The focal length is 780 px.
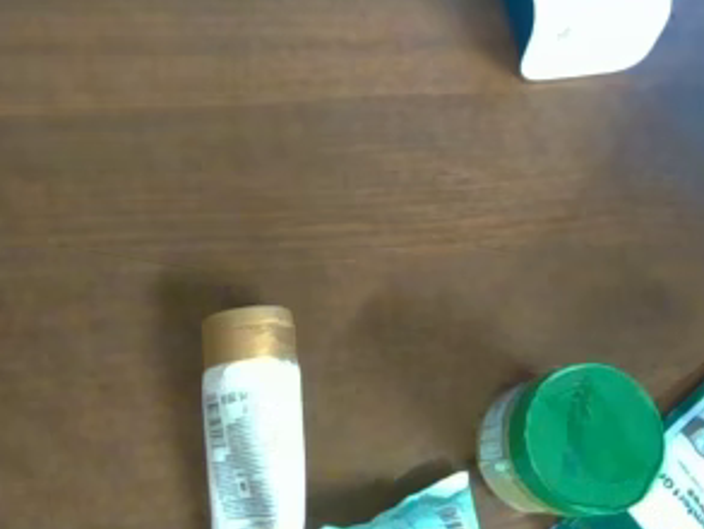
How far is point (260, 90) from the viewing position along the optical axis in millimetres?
480

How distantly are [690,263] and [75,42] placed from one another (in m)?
0.40

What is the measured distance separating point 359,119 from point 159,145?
12.2 cm

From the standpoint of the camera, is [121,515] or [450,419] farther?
[450,419]

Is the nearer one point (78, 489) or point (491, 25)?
point (78, 489)

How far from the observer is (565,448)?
0.35 m

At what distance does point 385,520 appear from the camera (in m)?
0.39

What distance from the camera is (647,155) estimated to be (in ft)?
1.64

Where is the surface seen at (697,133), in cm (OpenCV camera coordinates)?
(22.9, -8.7, 50.8)

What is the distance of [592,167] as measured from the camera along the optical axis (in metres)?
0.49

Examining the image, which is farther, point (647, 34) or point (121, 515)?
point (647, 34)

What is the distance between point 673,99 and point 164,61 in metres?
0.33

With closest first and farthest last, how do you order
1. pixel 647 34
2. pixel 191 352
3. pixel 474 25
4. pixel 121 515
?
pixel 121 515 → pixel 191 352 → pixel 647 34 → pixel 474 25

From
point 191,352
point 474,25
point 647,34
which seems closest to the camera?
point 191,352

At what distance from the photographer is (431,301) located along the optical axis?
452 millimetres

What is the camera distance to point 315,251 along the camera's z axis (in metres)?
0.45

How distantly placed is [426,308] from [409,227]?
0.05 meters

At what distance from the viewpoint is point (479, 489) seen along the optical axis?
1.393ft

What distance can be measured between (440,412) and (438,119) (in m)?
0.18

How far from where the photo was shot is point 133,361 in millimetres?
423

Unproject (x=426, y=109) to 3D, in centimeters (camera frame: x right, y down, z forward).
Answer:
(4.7, -9.8, 49.0)

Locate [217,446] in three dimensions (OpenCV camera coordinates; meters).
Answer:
(-0.065, 0.087, 0.382)

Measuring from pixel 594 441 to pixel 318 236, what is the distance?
0.623ft
